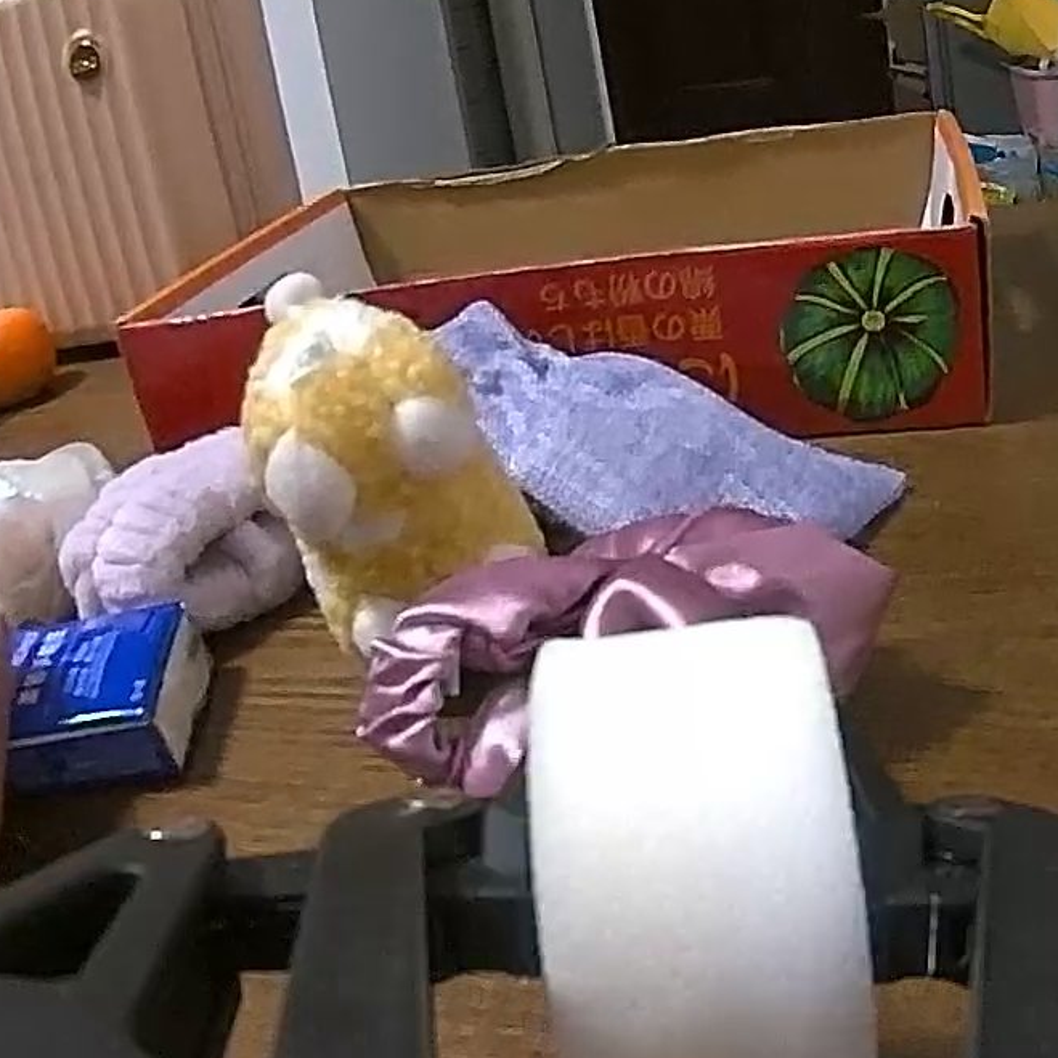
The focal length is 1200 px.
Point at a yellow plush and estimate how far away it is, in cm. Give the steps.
Location: (363, 437)
Endpoints: (266, 497), (468, 391)
Size in pixels = √((468 - 266)² + (497 - 391)²) = 228 px
Actual size ≈ 5.2 cm
Depth = focal length × actual size / size in pixels = 1200 × 5.2 / 228 = 27.4 cm
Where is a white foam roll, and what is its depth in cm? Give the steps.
Location: (694, 851)
Endpoints: (531, 875), (855, 840)
Size in pixels = √((855 - 531)² + (875 - 840)²) = 326 px
Actual size ≈ 2.7 cm
Depth = focal length × actual size / size in pixels = 1200 × 2.7 / 326 = 9.9 cm
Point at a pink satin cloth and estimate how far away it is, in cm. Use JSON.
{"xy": [676, 569], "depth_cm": 22.6}
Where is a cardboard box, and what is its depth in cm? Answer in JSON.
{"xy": [800, 272], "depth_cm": 38.1}
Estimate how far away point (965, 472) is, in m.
0.371
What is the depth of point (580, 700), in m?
0.105
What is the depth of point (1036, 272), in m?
0.545
